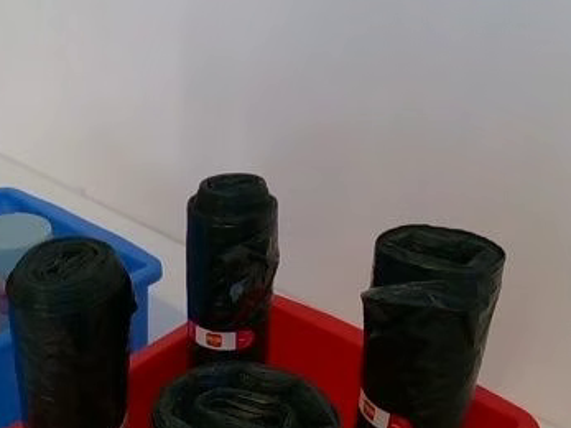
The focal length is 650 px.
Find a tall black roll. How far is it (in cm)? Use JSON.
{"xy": [71, 305], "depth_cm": 20.6}
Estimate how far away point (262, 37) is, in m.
0.440
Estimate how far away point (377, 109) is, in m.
0.402
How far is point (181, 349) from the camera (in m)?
0.341
